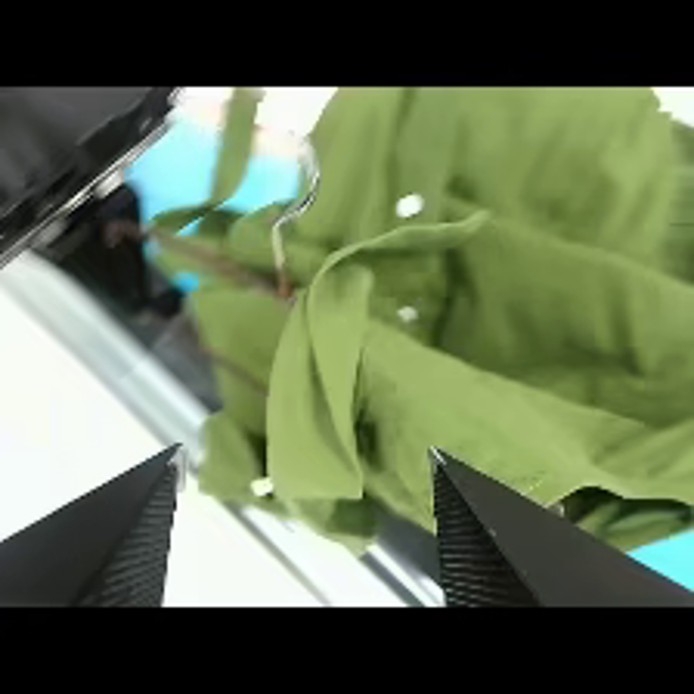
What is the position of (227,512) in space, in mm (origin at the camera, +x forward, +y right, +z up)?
(557, -58, -100)

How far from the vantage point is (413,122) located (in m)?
0.496

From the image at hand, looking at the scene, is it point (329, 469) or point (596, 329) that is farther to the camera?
point (596, 329)

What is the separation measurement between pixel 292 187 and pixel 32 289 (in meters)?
0.242

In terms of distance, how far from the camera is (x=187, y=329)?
1.880 feet

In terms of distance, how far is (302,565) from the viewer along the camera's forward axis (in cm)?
53.7

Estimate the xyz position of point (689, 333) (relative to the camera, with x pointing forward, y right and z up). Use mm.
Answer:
(437, 238, 32)

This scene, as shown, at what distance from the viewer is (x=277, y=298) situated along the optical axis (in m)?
0.513

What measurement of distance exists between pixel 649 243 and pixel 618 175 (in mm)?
50

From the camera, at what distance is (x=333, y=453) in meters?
0.321

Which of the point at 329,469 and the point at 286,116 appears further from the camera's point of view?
the point at 286,116

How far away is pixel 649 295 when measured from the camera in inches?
17.45

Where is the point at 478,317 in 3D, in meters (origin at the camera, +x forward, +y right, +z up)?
(0.498, 0.125, 0.048)

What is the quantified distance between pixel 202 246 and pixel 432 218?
0.600ft

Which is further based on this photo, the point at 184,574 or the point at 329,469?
the point at 184,574

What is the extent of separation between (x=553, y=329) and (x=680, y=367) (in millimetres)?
79

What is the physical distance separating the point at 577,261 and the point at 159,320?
1.046 feet

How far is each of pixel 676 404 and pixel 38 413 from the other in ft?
1.586

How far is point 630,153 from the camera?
1.549 feet

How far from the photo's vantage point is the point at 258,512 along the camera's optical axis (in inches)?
21.75

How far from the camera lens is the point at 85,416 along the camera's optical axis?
59.0cm
